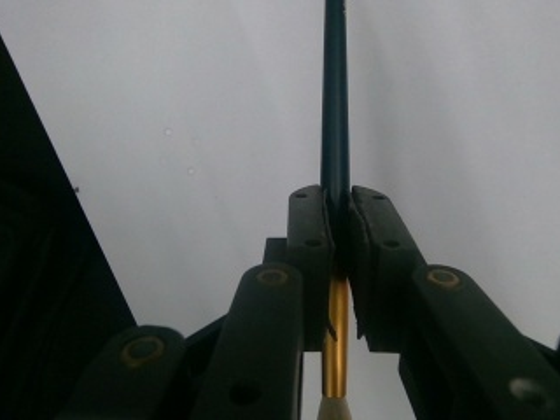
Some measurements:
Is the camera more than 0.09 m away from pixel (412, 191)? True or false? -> True
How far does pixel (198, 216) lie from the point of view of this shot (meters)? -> 0.197 m
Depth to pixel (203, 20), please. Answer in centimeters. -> 19.0 cm
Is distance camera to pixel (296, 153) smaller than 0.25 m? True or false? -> True
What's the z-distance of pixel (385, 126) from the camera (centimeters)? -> 19.2 cm
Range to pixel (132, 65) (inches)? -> 7.6 in
